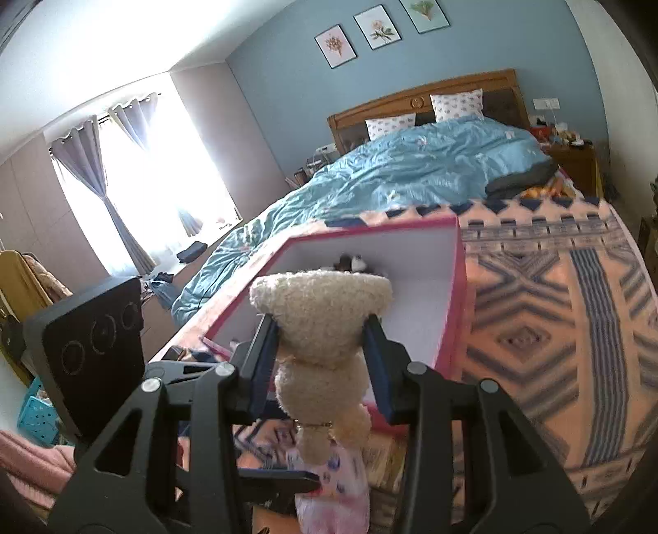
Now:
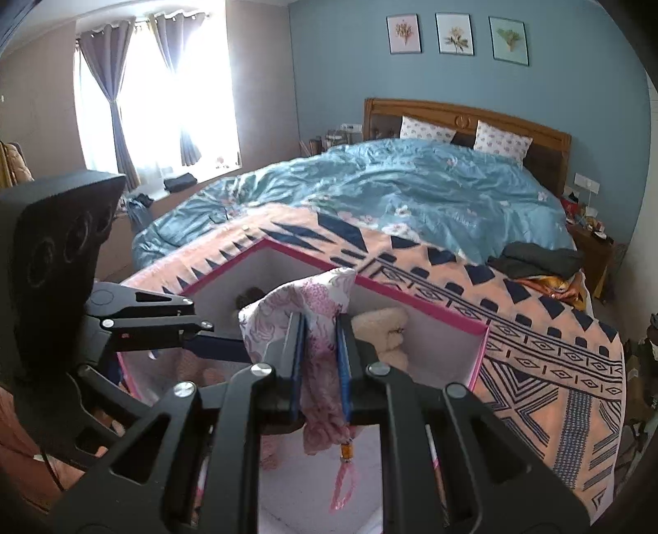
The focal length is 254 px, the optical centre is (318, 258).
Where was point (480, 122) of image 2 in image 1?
[432, 96]
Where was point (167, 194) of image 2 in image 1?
[184, 265]
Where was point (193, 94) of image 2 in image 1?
[174, 169]
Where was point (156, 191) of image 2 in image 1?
[173, 266]
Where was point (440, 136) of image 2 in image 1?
[404, 123]
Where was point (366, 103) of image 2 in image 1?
[329, 122]
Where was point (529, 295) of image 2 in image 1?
[507, 204]
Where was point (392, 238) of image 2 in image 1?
[386, 213]
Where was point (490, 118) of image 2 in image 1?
[439, 88]
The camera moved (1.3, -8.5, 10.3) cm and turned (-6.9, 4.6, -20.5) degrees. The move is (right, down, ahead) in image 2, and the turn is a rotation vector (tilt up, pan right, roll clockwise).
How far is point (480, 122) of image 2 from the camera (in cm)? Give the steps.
Same point in image 1: (432, 96)
Lens distortion: too large to triangulate
Depth by eye ~ 132.6 cm
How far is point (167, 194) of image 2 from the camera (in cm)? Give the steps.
Same point in image 1: (184, 265)
Lens distortion: too large to triangulate
Depth by eye ~ 183.5 cm
